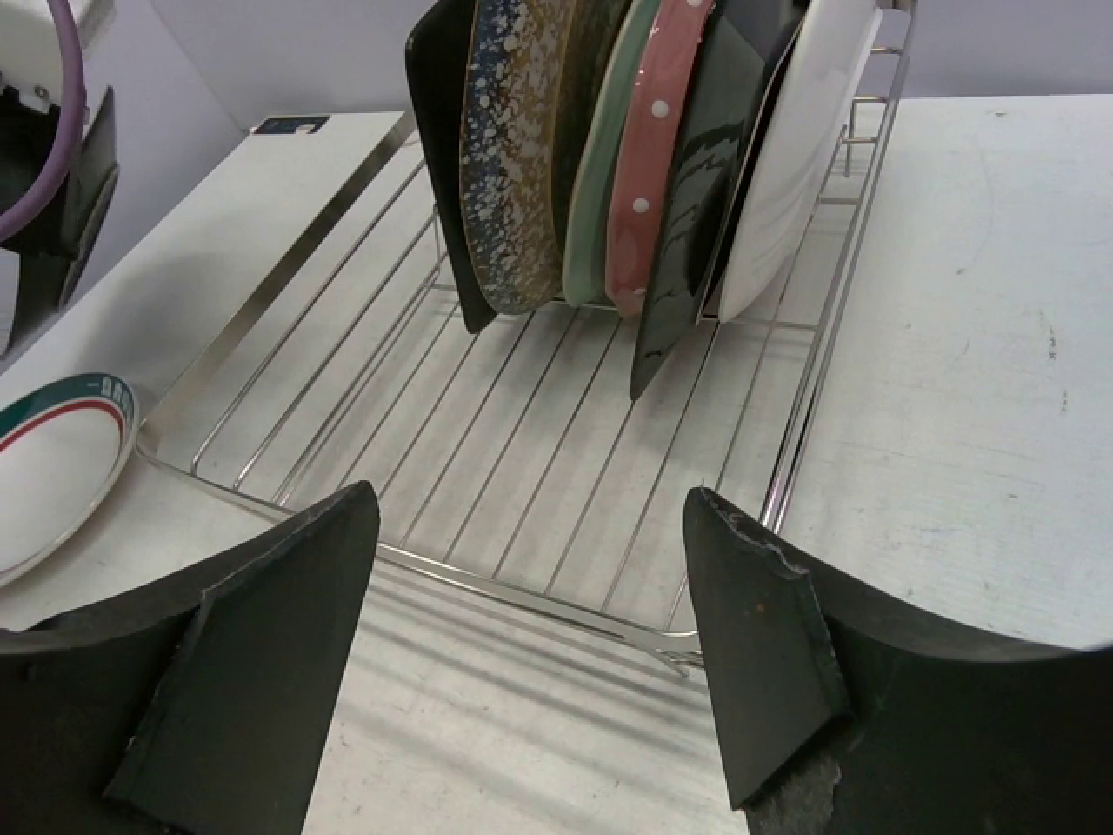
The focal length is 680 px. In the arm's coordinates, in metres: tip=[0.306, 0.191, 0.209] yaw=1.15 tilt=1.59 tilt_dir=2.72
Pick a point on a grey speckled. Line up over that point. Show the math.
Grey speckled: pixel (519, 35)
Where the gripper would land: (673, 747)
Gap right in the image: about -0.001 m
Gap up in the image: about 0.183 m
Image right, in the arm's axes = (cos(yaw), sin(yaw)) = (cos(1.15), sin(1.15)) = (0.408, 0.913)
Image up, in the arm's axes = (-sin(yaw), cos(yaw)) = (-0.913, 0.408)
Move = gap right * image right + gap up * image up = -0.001 * (0.408, 0.913) + 0.183 * (-0.913, 0.408) = (-0.167, 0.074) m
New position = tip + move = (0.306, 0.191) + (-0.167, 0.074) = (0.139, 0.265) m
Length of the move = sqrt((-0.167)^2 + 0.074^2) = 0.183 m
Lined up before moving (within 0.02 m)? 0.183 >= 0.02, so no
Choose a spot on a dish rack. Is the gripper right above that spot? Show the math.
Dish rack: pixel (531, 487)
Where the gripper would land: (673, 747)
Gap right in the image: about -0.067 m
Gap up in the image: about 0.144 m
Image right, in the arm's axes = (cos(yaw), sin(yaw)) = (cos(1.15), sin(1.15)) = (0.408, 0.913)
Image up, in the arm's axes = (-sin(yaw), cos(yaw)) = (-0.913, 0.408)
Move = gap right * image right + gap up * image up = -0.067 * (0.408, 0.913) + 0.144 * (-0.913, 0.408) = (-0.159, -0.002) m
New position = tip + move = (0.306, 0.191) + (-0.159, -0.002) = (0.147, 0.189) m
Length of the move = sqrt((-0.159)^2 + (-0.002)^2) = 0.159 m
Lined up (within 0.02 m)? 0.159 >= 0.02, so no
